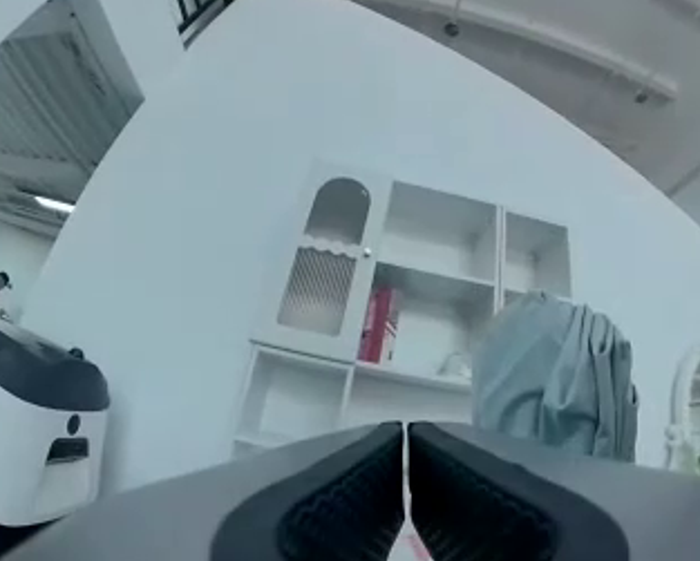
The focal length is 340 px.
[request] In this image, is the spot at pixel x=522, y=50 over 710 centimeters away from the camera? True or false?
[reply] false
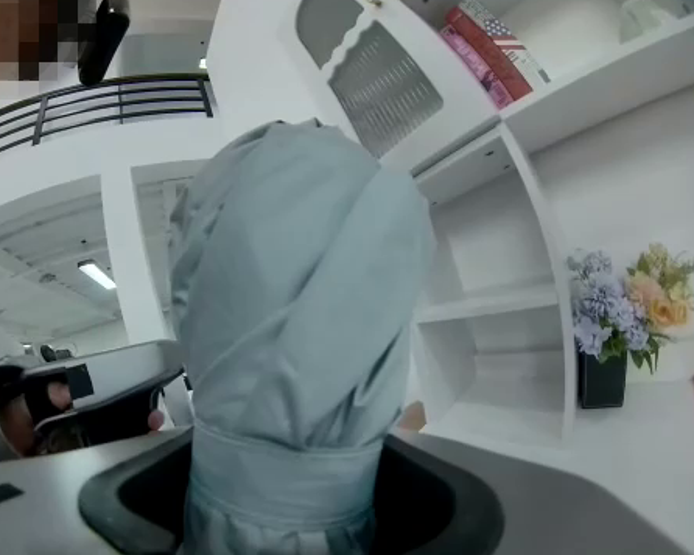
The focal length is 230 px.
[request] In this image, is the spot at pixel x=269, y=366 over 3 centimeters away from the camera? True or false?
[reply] true
